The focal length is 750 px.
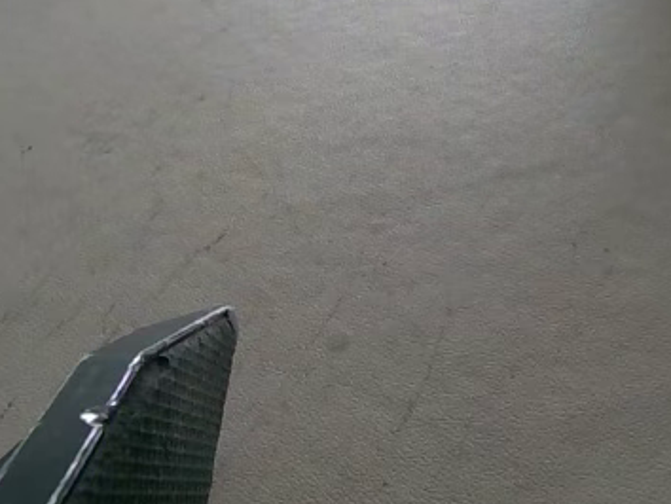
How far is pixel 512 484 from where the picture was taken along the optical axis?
0.305 feet

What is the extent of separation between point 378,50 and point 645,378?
0.095m

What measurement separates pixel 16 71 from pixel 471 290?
0.122 meters

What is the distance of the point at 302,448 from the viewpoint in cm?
10.2

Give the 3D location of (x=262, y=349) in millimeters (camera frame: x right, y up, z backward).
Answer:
(-11, -15, -114)

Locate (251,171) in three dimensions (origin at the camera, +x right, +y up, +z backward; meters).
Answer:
(-0.015, 0.015, -0.142)

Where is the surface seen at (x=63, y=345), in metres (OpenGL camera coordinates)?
(-0.041, -0.014, -0.120)

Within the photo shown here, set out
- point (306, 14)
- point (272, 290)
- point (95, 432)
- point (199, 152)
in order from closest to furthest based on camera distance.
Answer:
point (95, 432), point (272, 290), point (199, 152), point (306, 14)

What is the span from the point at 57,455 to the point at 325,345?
5.0 cm

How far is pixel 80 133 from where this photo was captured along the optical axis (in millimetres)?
158

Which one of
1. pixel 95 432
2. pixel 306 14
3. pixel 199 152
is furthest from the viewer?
pixel 306 14

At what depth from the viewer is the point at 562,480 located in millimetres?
92

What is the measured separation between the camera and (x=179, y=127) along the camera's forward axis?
0.507 feet

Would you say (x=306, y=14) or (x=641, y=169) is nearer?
(x=641, y=169)

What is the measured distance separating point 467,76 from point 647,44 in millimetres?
39

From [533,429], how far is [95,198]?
9.0 cm

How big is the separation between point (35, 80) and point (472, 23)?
0.098 metres

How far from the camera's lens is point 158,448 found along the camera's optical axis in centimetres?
7.8

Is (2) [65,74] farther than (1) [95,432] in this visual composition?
Yes

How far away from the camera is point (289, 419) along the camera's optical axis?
0.345 feet

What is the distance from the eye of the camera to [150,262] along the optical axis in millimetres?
130

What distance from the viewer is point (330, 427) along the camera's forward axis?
0.103 m
